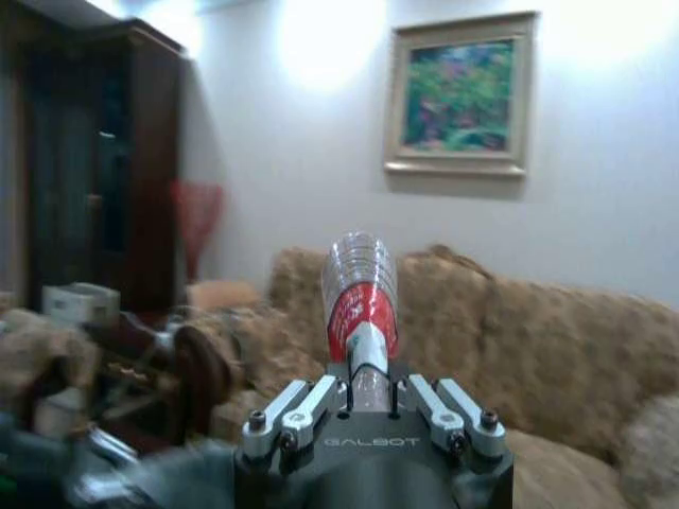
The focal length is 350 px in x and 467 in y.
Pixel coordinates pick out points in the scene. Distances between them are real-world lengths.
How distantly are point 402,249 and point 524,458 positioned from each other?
1.063 m

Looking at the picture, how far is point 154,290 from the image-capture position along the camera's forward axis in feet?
9.102

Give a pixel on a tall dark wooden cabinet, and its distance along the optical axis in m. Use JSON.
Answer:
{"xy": [101, 159], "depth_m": 2.660}

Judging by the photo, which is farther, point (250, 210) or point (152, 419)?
point (250, 210)

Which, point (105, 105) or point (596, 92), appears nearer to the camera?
point (596, 92)

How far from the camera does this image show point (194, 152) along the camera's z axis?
2.795 meters

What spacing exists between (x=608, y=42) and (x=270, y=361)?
2.035 metres

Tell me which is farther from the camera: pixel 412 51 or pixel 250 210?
pixel 250 210

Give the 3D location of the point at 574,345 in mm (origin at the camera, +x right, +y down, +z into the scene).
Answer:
(1005, 275, 1500)

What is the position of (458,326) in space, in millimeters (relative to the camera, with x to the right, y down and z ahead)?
(574, 243, 1723)

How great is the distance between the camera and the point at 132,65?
8.221 ft

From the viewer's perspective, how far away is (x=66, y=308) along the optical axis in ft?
7.347

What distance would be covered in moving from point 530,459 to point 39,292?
378.3 cm

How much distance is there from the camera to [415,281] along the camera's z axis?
1838 mm

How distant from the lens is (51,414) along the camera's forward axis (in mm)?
1390

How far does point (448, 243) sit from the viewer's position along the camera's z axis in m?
2.043

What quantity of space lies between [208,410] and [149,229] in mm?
1580

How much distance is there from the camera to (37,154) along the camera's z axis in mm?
2988
